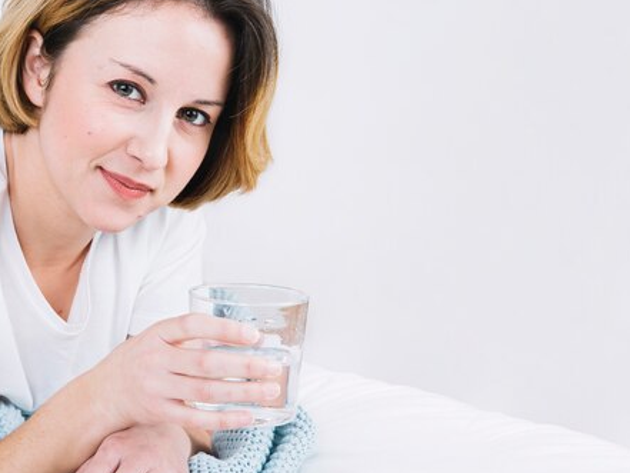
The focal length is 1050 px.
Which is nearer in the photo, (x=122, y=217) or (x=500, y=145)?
(x=122, y=217)

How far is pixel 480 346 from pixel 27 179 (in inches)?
62.5

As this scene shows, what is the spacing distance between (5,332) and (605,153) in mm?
1642

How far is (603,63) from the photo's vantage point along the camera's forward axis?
256cm

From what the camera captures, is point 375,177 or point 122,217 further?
point 375,177

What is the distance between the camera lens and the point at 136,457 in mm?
1213

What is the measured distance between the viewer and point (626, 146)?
2560 mm

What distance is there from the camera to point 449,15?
2.65 meters

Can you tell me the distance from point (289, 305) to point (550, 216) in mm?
1677

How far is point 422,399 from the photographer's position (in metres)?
1.69

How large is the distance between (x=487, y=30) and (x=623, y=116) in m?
0.39

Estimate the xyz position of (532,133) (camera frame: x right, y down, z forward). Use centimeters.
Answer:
(54, -26, 262)

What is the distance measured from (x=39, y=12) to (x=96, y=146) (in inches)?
8.3

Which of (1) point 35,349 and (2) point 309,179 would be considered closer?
(1) point 35,349

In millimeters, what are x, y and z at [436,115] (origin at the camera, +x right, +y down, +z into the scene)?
(312, -312, 2700)

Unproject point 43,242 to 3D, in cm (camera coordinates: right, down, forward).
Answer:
(-40, 1, 152)

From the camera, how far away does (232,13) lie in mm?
1397

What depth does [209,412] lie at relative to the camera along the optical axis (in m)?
1.09

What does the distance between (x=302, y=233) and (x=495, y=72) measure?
64 cm

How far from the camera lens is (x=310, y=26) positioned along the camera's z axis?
2694 mm

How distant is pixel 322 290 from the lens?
2.83 m
